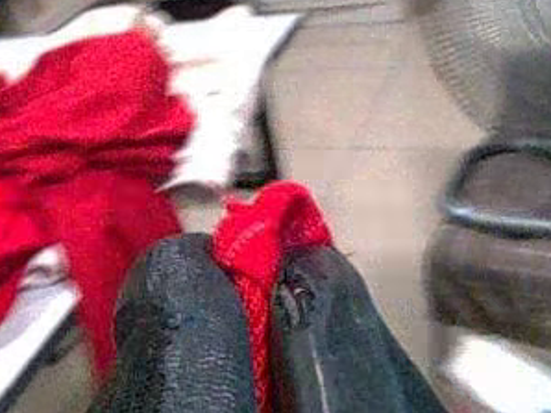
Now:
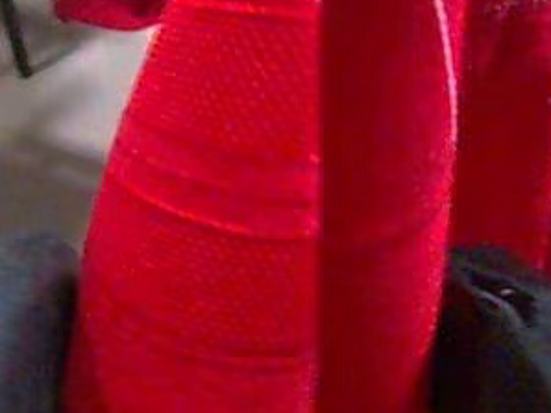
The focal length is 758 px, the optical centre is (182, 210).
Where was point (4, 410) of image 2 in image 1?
on the gripper
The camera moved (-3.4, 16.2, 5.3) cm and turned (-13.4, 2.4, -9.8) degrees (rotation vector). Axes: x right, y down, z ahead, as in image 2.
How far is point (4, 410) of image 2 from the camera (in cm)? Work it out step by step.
Same point in image 1: it moves with the camera, so can't triangulate
Depth ≈ 6.8 cm
